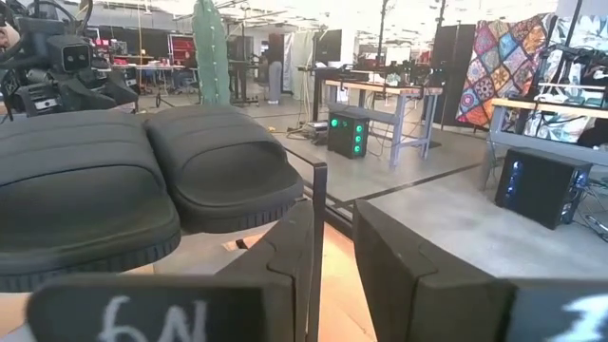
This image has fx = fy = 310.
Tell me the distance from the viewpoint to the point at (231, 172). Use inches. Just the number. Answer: 7.7
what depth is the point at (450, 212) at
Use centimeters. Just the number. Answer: 220.5
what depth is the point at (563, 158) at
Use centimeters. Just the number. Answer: 209.6
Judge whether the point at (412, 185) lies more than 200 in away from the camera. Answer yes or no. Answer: no
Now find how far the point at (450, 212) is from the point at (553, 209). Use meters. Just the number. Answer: 0.634
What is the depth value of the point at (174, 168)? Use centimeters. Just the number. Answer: 18.8
